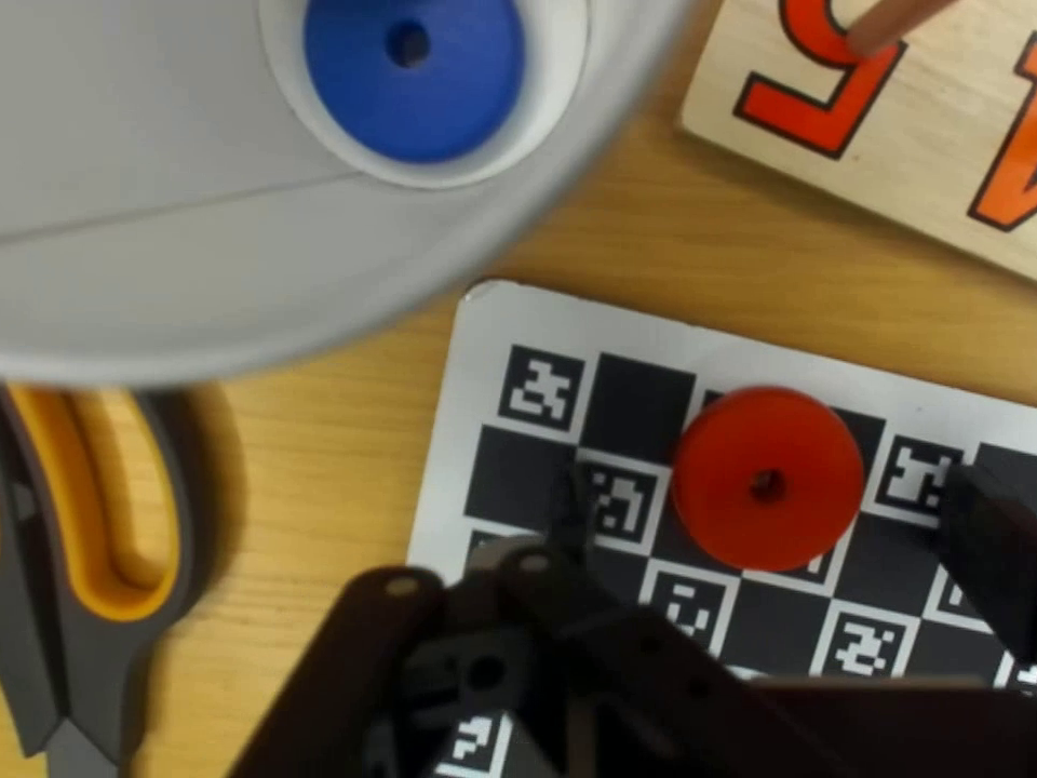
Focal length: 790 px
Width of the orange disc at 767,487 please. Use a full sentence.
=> To fit around the orange disc at 767,487, the fingers should spread 1.5 inches.
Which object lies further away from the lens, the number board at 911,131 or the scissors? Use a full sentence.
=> Given the number board at 911,131 and the scissors, the farther one from the lens is the scissors.
